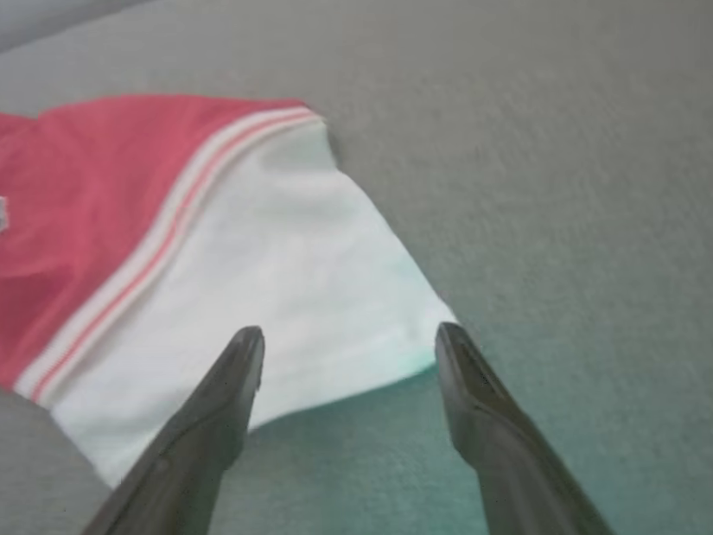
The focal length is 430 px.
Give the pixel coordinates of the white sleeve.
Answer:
(273, 278)

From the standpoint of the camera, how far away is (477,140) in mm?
190

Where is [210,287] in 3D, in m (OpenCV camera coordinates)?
(-0.056, 0.008, 0.162)

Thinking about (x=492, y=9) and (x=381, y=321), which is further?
(x=492, y=9)

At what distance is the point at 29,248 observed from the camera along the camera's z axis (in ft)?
0.585

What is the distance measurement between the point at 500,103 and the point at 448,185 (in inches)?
2.12

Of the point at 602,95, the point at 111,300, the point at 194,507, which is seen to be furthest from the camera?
the point at 602,95

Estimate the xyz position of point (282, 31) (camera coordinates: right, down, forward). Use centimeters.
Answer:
(-4.5, -14.0, 26.3)

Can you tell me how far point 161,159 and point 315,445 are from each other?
0.137 meters

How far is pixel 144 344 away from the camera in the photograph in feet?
0.496

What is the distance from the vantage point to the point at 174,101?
0.655ft

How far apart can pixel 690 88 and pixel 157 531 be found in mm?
251

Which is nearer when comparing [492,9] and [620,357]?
[620,357]

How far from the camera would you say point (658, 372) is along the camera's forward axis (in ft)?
0.432

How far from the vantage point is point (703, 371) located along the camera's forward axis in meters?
0.130

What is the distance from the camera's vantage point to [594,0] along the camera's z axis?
242 mm

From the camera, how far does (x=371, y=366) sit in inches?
5.60

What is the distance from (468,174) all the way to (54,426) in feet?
0.621
